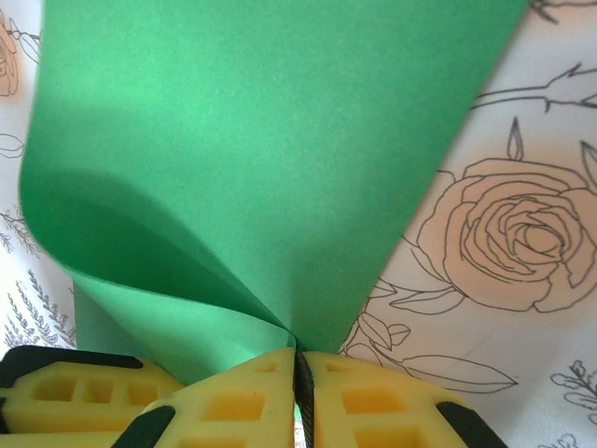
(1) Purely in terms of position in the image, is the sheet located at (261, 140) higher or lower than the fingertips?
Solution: higher
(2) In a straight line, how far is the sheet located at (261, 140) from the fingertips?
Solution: 57 mm
